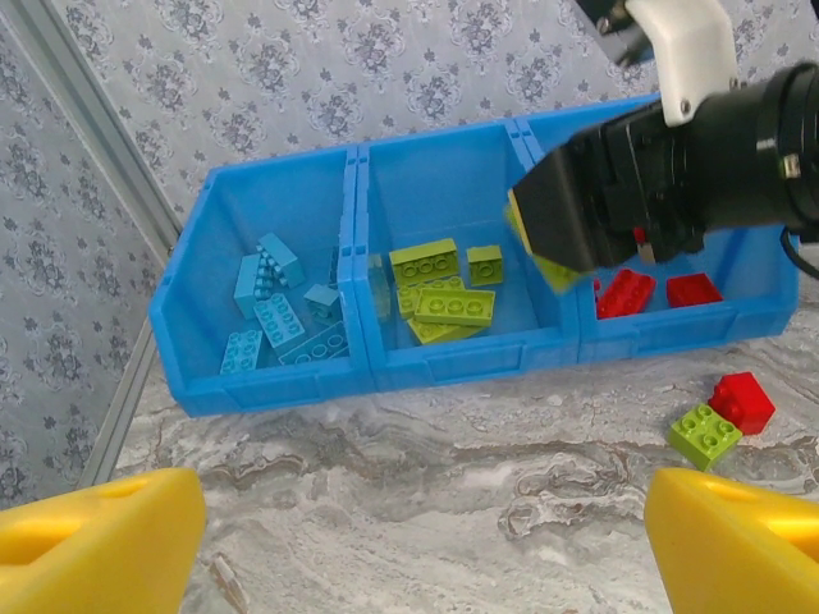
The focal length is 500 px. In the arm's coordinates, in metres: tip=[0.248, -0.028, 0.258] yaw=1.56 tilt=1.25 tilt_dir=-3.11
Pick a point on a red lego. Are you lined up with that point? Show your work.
Red lego: pixel (742, 401)
Where the gripper would land if lowered straight down: below the picture
Gap right in the picture ≈ 0.184 m
Gap up in the picture ≈ 0.155 m
Picture right, in the arm's axes = (cos(yaw), sin(yaw)) = (cos(1.56), sin(1.56)) = (0.011, 1.000)
Picture up, in the arm's axes = (-sin(yaw), cos(yaw)) = (-1.000, 0.011)
Move = gap right × picture right + gap up × picture up = 0.184 × (0.011, 1.000) + 0.155 × (-1.000, 0.011) = (-0.153, 0.186) m
New position = tip + move = (0.248, -0.028) + (-0.153, 0.186) = (0.095, 0.158) m
Length of the move = √((-0.153)² + 0.186²) = 0.241 m
Lined up (within 0.02 m)? 0.241 ≥ 0.02, so no
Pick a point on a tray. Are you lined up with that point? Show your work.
Tray: pixel (474, 352)
Where the gripper would land if lowered straight down: below the picture
Gap right in the picture ≈ 0.010 m
Gap up in the picture ≈ 0.198 m
Picture right, in the arm's axes = (cos(yaw), sin(yaw)) = (cos(1.56), sin(1.56)) = (0.011, 1.000)
Picture up, in the arm's axes = (-sin(yaw), cos(yaw)) = (-1.000, 0.011)
Move = gap right × picture right + gap up × picture up = 0.010 × (0.011, 1.000) + 0.198 × (-1.000, 0.011) = (-0.198, 0.012) m
New position = tip + move = (0.248, -0.028) + (-0.198, 0.012) = (0.050, -0.016) m
Length of the move = √((-0.198)² + 0.012²) = 0.198 m
Lined up (within 0.02 m)? 0.198 ≥ 0.02, so no
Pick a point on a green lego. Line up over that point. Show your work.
Green lego: pixel (704, 435)
Where the gripper would land if lowered straight down: below the picture
Gap right in the picture ≈ 0.156 m
Gap up in the picture ≈ 0.139 m
Picture right, in the arm's axes = (cos(yaw), sin(yaw)) = (cos(1.56), sin(1.56)) = (0.011, 1.000)
Picture up, in the arm's axes = (-sin(yaw), cos(yaw)) = (-1.000, 0.011)
Move = gap right × picture right + gap up × picture up = 0.156 × (0.011, 1.000) + 0.139 × (-1.000, 0.011) = (-0.137, 0.158) m
New position = tip + move = (0.248, -0.028) + (-0.137, 0.158) = (0.111, 0.130) m
Length of the move = √((-0.137)² + 0.158²) = 0.209 m
Lined up to begin with (within 0.02 m)? 0.209 ≥ 0.02, so no
